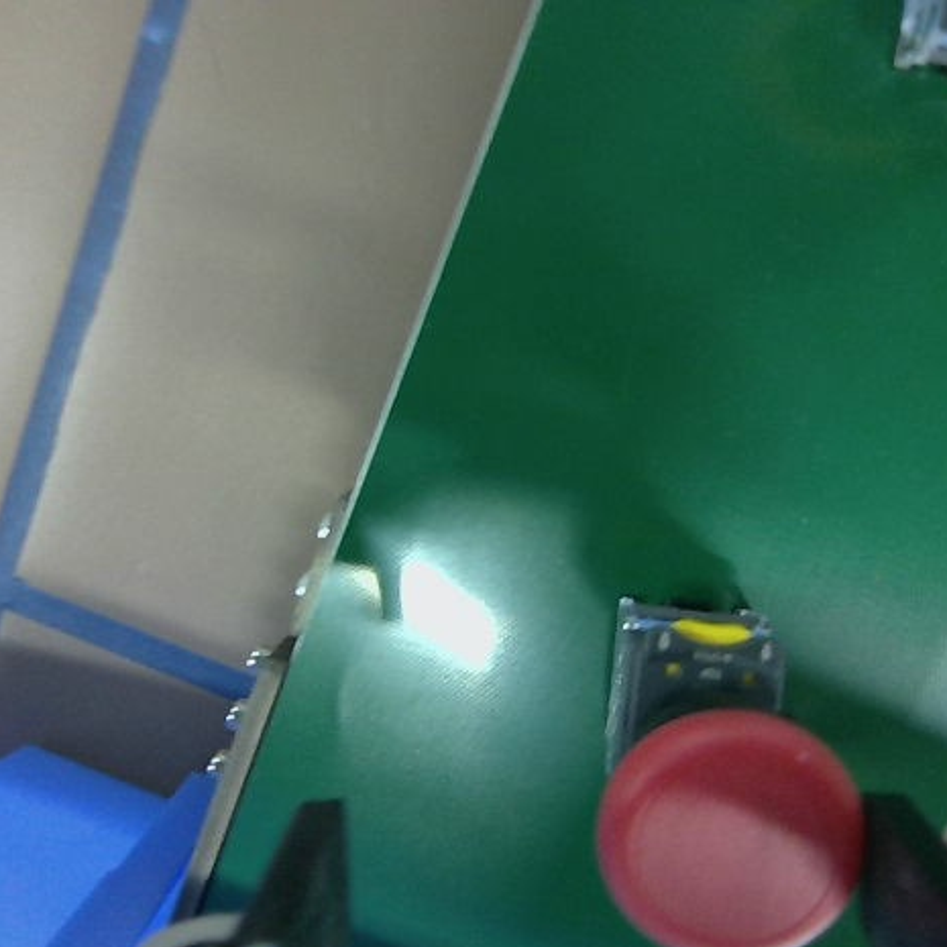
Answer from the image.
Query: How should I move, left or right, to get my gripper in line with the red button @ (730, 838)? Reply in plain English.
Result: Horizontally, the red button @ (730, 838) is offset from the gripper to the right.
